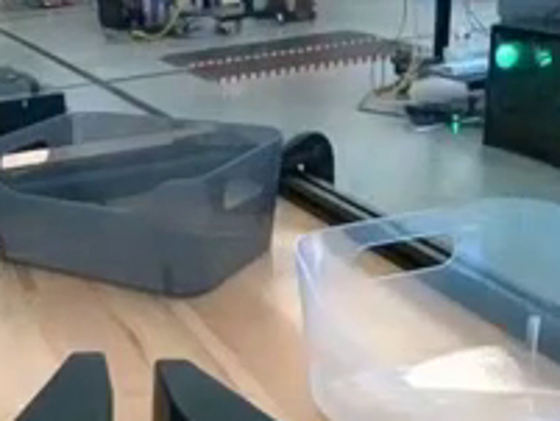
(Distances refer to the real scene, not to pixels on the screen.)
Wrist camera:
The vector from the spot at pixel (422, 149) to the spot at pixel (110, 160) has a length of 10.3 feet.
Measured from the camera, the spot at pixel (438, 179) is 11.3 feet away.
Along the camera's viewing axis, the spot at pixel (371, 154) is 12.2 feet out.
The estimated depth of the spot at pixel (110, 160) from the camera is 2.4 feet.
The spot at pixel (332, 402) lies at a distance from the spot at pixel (419, 374) of about 0.2 feet.
Between the spot at pixel (383, 151) and the spot at pixel (332, 402), the greater distance from the camera belongs to the spot at pixel (383, 151).
